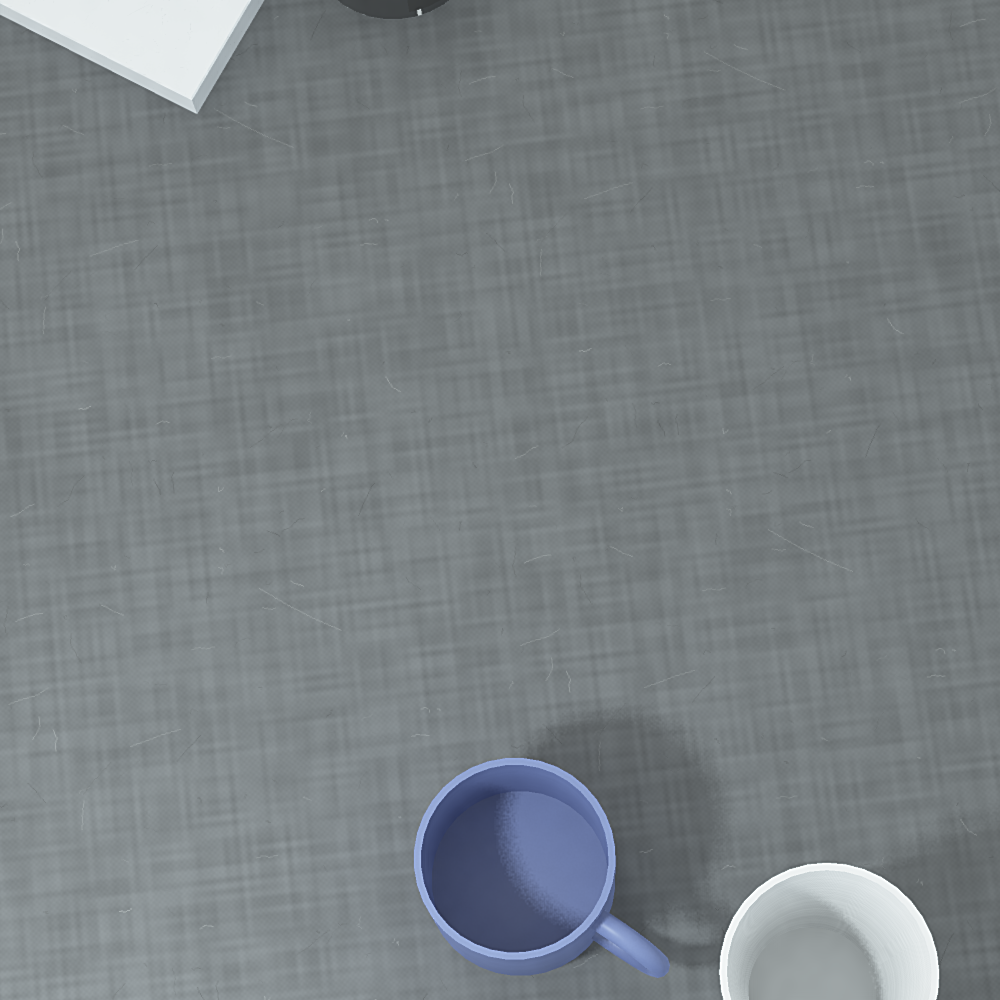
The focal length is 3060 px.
Report the depth value at the mug @ [523, 871].
A) 1.39 metres
B) 2.41 metres
C) 4.18 metres
D) 7.26 metres
A) 1.39 metres
Quick one: depth of the spot at pixel [663, 726]?
A) 3.95 metres
B) 1.41 metres
C) 6.61 metres
D) 2.35 metres
B) 1.41 metres
Say the depth of the spot at pixel [562, 965].
A) 1.38 metres
B) 2.04 metres
A) 1.38 metres
